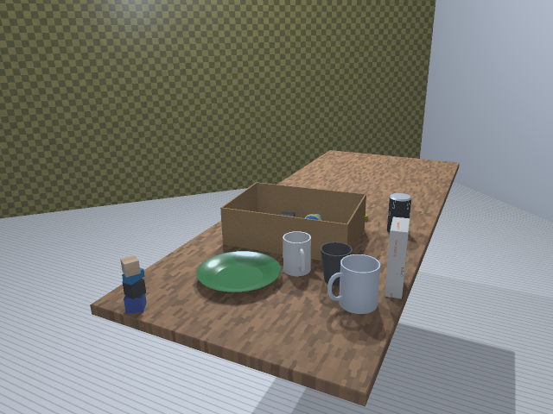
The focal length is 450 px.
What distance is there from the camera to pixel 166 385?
209.0cm

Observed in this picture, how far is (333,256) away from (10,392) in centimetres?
183.7

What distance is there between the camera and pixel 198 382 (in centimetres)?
210.2

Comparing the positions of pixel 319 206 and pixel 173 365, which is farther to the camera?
pixel 173 365

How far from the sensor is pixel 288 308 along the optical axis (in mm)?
1030

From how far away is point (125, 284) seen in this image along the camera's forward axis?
3.296ft

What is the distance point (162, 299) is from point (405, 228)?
0.596 m

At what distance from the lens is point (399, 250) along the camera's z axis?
1017mm

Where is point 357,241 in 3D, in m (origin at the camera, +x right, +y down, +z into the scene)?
(0.244, 0.103, 1.346)

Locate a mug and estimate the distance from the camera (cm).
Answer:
(296, 254), 114.4 cm

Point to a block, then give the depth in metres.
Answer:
(135, 289), 1.002 metres

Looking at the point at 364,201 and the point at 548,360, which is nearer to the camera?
the point at 364,201

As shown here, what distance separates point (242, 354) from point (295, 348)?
10.7 cm

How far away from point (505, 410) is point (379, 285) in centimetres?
127.9

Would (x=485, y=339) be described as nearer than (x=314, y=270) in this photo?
No

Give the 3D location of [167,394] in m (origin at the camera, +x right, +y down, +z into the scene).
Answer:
(-0.499, 0.858, 2.034)

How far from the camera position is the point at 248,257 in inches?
48.80

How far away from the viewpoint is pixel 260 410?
6.367 ft

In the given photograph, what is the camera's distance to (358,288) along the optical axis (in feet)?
3.223
